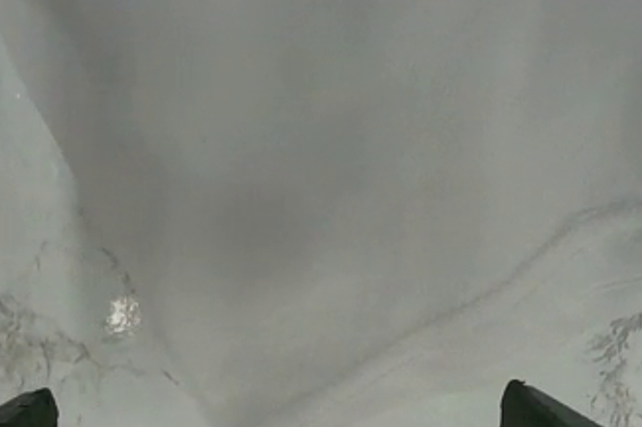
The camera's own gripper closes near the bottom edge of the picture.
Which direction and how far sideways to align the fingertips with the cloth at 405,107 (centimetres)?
The sideways correction needed to align the end effector with the cloth at 405,107 is 3.0 cm right.
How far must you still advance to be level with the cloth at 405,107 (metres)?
The along-axis distance from the fingertips to the cloth at 405,107 works out to 0.068 m.
